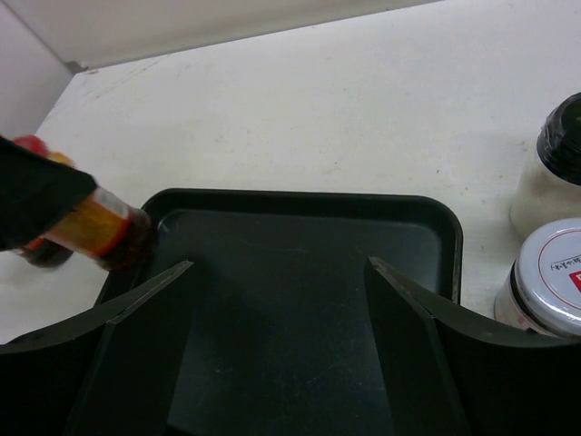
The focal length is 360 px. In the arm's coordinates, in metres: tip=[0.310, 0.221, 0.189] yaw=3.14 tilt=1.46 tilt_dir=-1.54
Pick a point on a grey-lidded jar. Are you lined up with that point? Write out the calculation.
Grey-lidded jar: at (554, 273)
Spot straight below the gripper: (359, 355)
Gap right in the picture: about 0.120 m
Gap up in the picture: about 0.009 m
Picture right, in the arm's axes = (cos(yaw), sin(yaw)) = (cos(3.14), sin(3.14)) = (-1.000, 0.002)
Picture up, in the arm's axes = (-sin(yaw), cos(yaw)) = (-0.002, -1.000)
Move = gap right * picture right + gap up * picture up = 0.120 * (-1.000, 0.002) + 0.009 * (-0.002, -1.000) = (-0.120, -0.009) m
Target = tip + move = (0.310, 0.221) + (-0.120, -0.009) = (0.190, 0.212) m
Length of the move = sqrt((-0.120)^2 + (-0.009)^2) = 0.120 m
Lined up (within 0.02 m)? 0.120 >= 0.02, so no
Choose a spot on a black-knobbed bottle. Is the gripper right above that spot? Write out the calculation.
Black-knobbed bottle: at (563, 154)
Spot straight below the gripper: (359, 355)
Gap right in the picture: about 0.147 m
Gap up in the picture: about 0.074 m
Picture right, in the arm's axes = (cos(yaw), sin(yaw)) = (cos(3.14), sin(3.14)) = (-1.000, 0.002)
Picture up, in the arm's axes = (-sin(yaw), cos(yaw)) = (-0.002, -1.000)
Move = gap right * picture right + gap up * picture up = 0.147 * (-1.000, 0.002) + 0.074 * (-0.002, -1.000) = (-0.147, -0.074) m
Target = tip + move = (0.310, 0.221) + (-0.147, -0.074) = (0.163, 0.147) m
Length of the move = sqrt((-0.147)^2 + (-0.074)^2) = 0.165 m
Lined up (within 0.02 m)? 0.165 >= 0.02, so no
